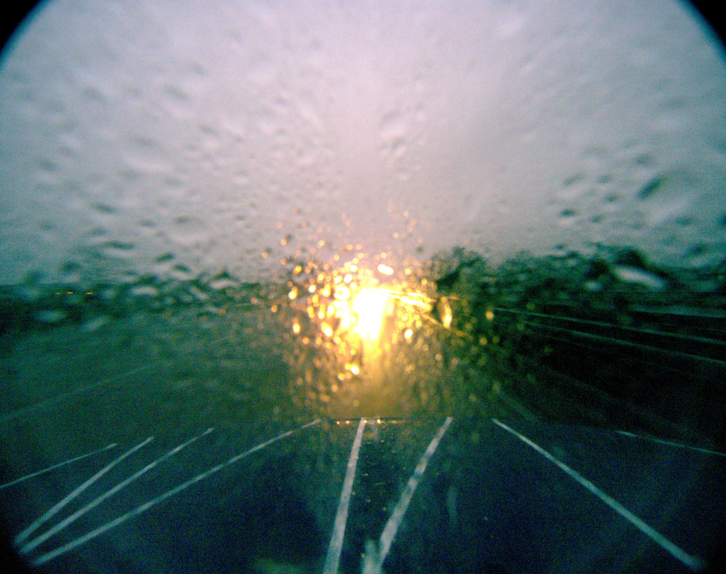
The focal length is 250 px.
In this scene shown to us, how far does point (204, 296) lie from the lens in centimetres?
4392

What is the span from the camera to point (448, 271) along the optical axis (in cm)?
6895

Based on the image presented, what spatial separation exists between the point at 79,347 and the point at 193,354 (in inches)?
199

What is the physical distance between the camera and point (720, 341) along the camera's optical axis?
9.61 feet

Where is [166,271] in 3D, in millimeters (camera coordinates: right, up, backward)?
(-24565, 2297, -31705)

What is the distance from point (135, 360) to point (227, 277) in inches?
1940

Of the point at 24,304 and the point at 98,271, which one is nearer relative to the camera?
the point at 24,304

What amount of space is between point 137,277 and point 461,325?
7889cm

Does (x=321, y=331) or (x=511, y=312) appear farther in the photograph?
(x=321, y=331)

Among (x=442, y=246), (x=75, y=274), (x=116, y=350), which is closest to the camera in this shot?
(x=116, y=350)

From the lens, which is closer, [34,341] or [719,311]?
[34,341]

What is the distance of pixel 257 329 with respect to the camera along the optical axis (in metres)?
11.3

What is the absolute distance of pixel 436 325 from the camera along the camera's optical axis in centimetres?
1047

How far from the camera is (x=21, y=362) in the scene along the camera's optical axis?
6.93m

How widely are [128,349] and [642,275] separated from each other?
57.7 m

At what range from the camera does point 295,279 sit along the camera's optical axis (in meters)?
42.5

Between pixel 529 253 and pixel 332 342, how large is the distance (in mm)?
83653

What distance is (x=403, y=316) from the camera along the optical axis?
14.7 m

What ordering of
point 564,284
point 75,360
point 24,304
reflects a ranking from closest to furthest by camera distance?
point 75,360 → point 24,304 → point 564,284

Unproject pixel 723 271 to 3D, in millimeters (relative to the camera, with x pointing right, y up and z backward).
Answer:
(107644, 5533, -76319)

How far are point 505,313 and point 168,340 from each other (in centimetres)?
1190

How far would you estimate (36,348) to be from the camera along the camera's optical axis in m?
8.67

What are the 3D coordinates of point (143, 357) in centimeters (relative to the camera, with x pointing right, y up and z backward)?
(-610, -186, -703)
